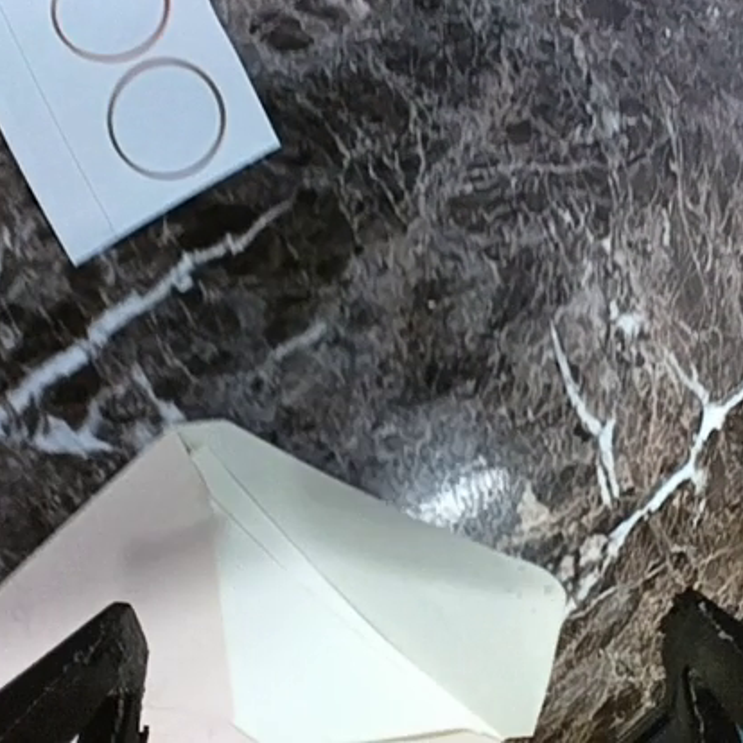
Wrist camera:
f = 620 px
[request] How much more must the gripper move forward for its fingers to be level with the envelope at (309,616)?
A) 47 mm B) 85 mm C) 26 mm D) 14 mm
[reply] A) 47 mm
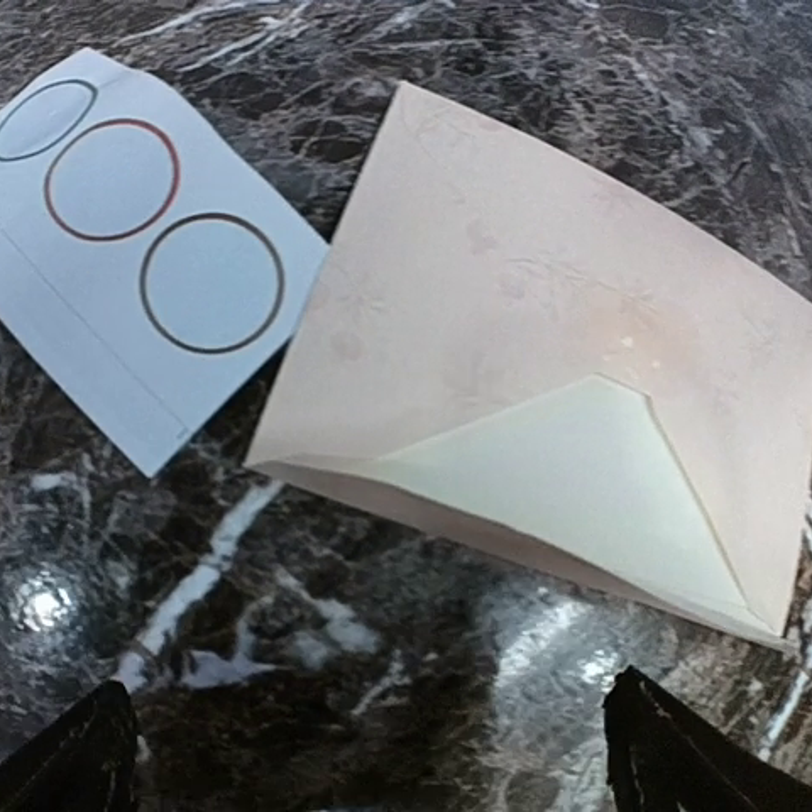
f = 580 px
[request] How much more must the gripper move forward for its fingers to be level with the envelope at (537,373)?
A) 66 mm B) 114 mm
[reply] A) 66 mm
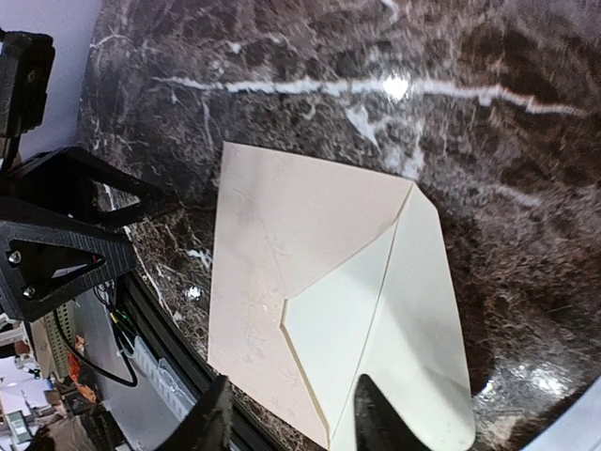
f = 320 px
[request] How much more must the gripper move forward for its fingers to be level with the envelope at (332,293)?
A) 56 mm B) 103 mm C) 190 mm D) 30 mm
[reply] A) 56 mm
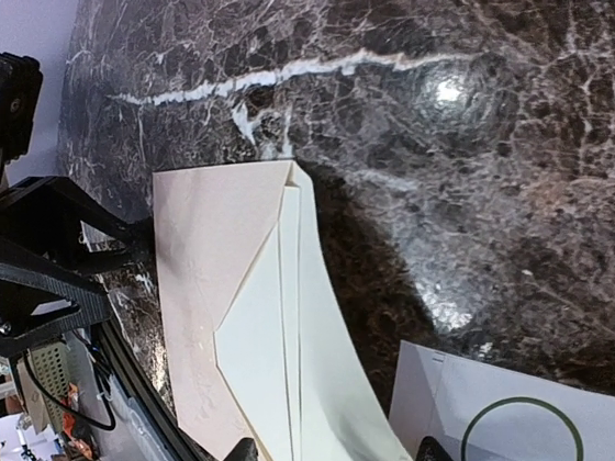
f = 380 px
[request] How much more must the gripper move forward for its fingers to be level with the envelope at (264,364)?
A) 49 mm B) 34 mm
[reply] A) 49 mm
